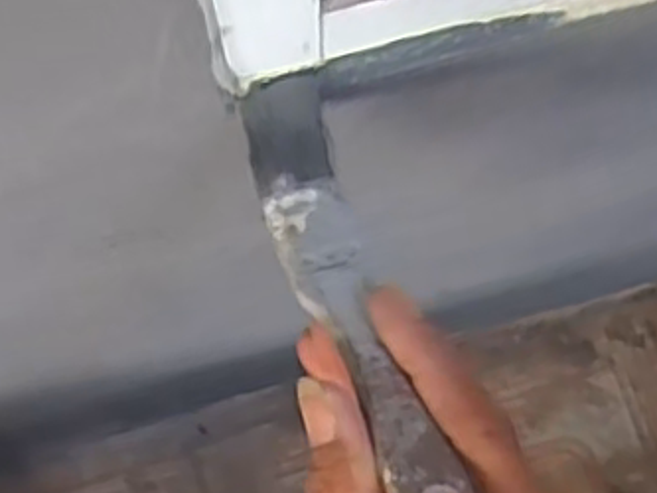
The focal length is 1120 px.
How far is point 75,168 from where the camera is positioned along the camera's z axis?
1.219 ft

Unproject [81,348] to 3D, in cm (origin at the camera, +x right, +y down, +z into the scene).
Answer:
(-12.3, 5.1, 56.4)

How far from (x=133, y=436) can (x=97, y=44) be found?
667 millimetres

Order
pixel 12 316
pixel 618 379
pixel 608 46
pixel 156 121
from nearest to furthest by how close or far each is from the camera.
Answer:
1. pixel 156 121
2. pixel 608 46
3. pixel 12 316
4. pixel 618 379

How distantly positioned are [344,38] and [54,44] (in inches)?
3.83

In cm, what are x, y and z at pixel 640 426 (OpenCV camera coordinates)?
(26.4, 15.2, 93.5)

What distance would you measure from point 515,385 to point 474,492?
68.3 centimetres

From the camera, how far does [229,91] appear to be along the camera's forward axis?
361 mm

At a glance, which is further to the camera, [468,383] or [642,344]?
[642,344]

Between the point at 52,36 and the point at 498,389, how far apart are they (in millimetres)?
716

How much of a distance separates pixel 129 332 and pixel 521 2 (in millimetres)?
288

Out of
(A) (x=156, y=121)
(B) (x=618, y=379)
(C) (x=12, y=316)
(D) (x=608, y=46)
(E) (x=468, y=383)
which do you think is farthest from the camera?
(B) (x=618, y=379)

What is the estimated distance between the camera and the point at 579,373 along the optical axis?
0.946 metres

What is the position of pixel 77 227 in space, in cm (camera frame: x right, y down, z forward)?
(-9.2, -0.7, 41.7)

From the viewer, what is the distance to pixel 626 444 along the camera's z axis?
92.9 cm

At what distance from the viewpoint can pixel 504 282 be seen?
72.9 cm

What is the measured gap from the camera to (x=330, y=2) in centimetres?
33.8

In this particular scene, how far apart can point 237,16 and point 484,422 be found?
13.5 cm

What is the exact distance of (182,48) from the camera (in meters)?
0.317

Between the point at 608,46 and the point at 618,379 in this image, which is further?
the point at 618,379

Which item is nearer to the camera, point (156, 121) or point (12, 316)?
point (156, 121)

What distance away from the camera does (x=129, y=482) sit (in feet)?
3.018

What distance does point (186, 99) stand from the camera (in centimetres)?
34.6
